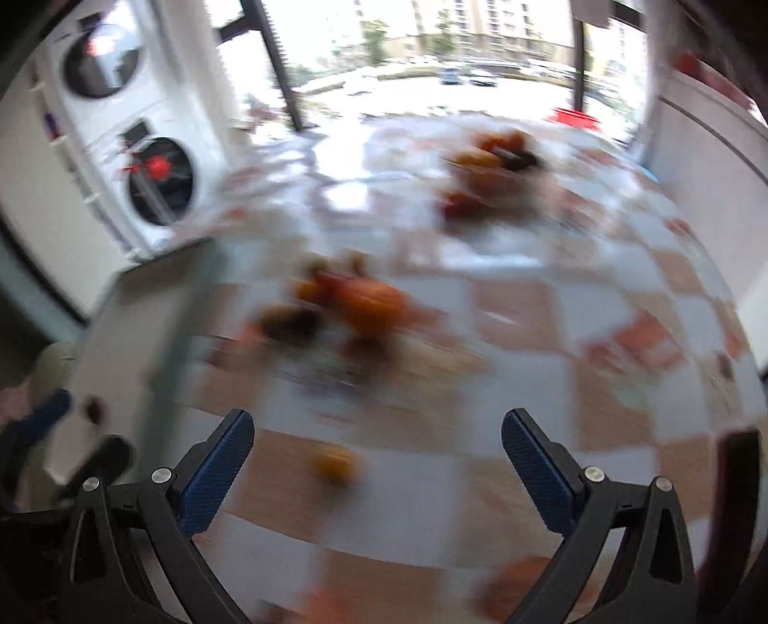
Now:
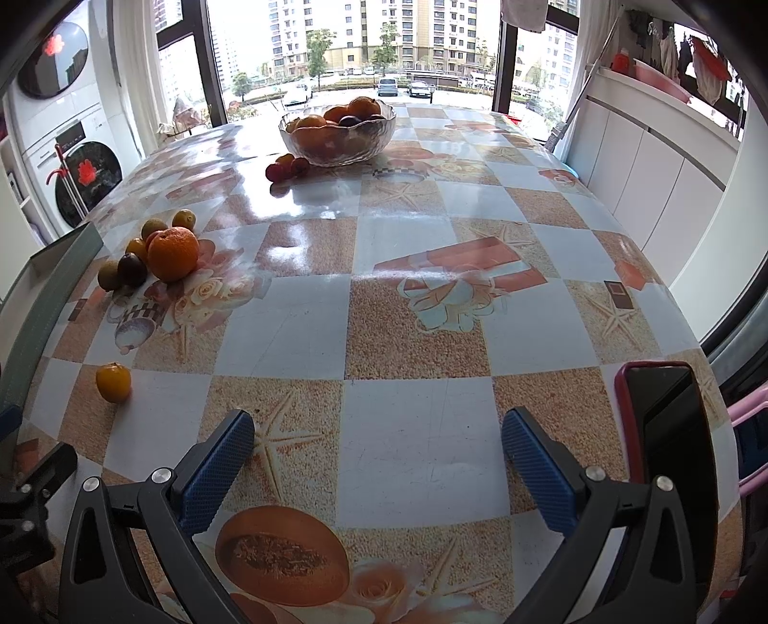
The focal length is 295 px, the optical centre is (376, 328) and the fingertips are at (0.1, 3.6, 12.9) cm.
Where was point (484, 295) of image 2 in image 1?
[652, 375]
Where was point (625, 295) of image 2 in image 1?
[728, 367]
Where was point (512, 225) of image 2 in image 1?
[663, 299]
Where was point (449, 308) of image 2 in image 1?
[633, 387]
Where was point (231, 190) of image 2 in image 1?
[391, 222]
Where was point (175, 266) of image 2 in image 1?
[383, 329]
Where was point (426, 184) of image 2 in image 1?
[594, 244]
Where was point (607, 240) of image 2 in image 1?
[719, 309]
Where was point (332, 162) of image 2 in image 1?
[499, 204]
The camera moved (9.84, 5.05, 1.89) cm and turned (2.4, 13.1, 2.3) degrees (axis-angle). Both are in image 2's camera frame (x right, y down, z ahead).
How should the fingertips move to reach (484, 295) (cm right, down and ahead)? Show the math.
In image 1: (652, 375)
Lens distortion: too large to triangulate
Depth by eye ~ 15.4 cm
Right of the camera ~ 5.9 cm
Down from the camera ~ -1.8 cm
Offset = (right, down, depth) - fingertips = (5.9, -1.8, 15.4) - (0.1, 3.6, 12.9) = (5.8, -5.4, 2.5) cm
If I closed now, would that point be between the fingertips? no
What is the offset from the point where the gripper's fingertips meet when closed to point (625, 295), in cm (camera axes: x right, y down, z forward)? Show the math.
In image 1: (728, 367)
Lens distortion: too large to triangulate
Depth by eye ~ 15.3 cm
Right of the camera ~ 17.6 cm
Down from the camera ~ -2.3 cm
Offset = (right, down, depth) - fingertips = (17.6, -2.3, 15.3) - (0.1, 3.6, 12.9) = (17.5, -5.9, 2.4) cm
If I closed now, would that point be between the fingertips? no
